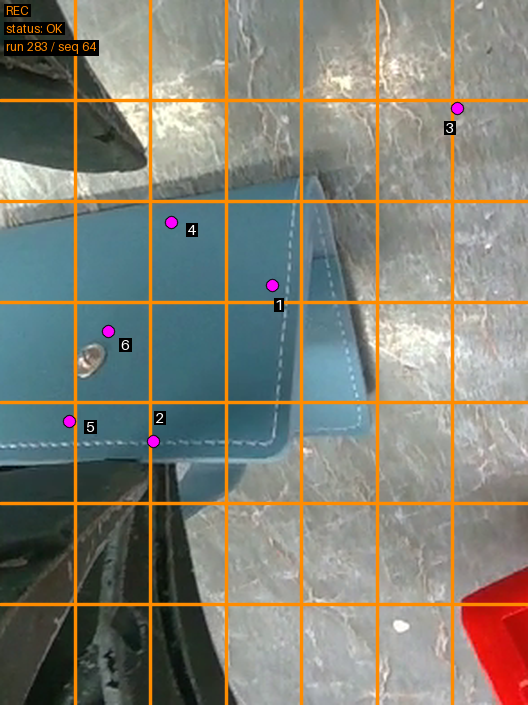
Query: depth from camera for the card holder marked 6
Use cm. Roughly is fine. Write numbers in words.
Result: Seventeen centimetres
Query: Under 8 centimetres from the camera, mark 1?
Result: Nope
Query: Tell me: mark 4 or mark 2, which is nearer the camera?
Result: Mark 2
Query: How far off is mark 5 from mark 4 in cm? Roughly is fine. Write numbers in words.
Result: Six centimetres
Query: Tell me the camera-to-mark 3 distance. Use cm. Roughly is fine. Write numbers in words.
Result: Sixteen centimetres
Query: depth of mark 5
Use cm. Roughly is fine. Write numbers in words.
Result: Sixteen centimetres
